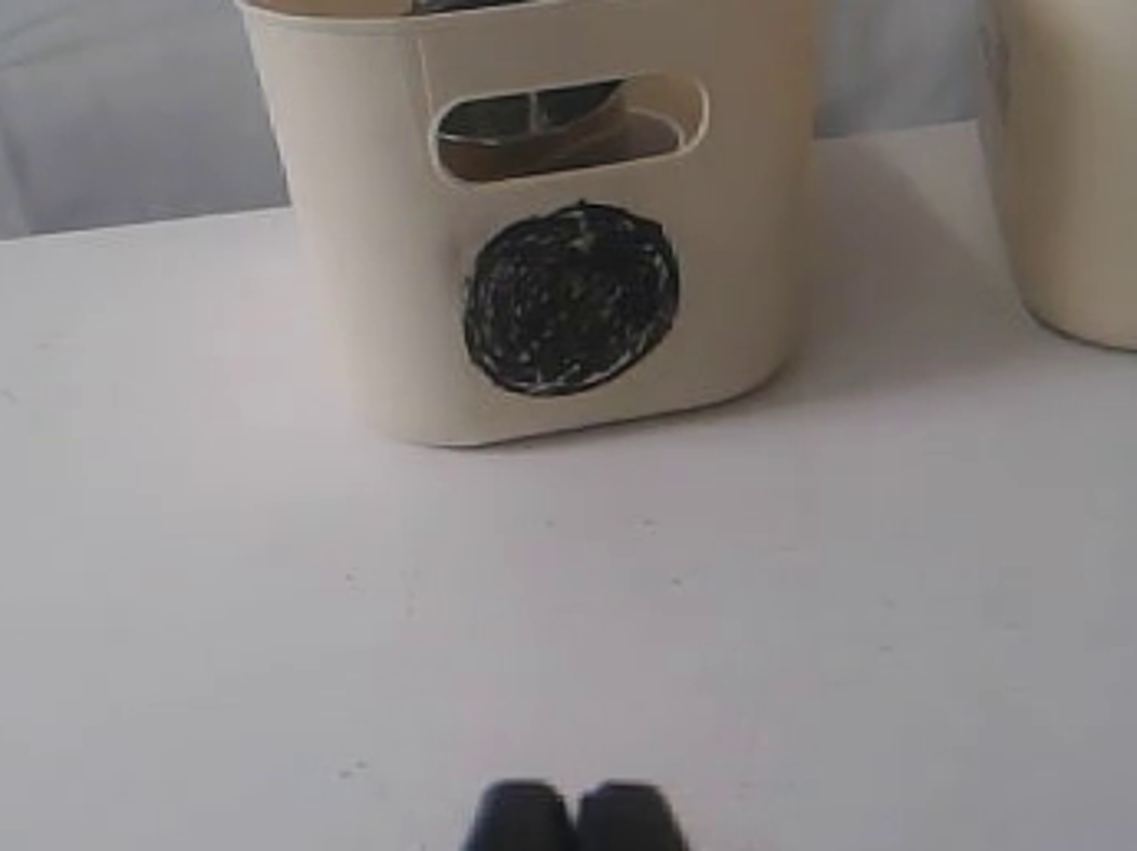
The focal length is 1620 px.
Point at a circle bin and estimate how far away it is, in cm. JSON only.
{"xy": [617, 285], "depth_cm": 49.1}
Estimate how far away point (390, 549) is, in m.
0.483
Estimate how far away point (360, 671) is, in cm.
43.3
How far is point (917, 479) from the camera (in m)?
0.488
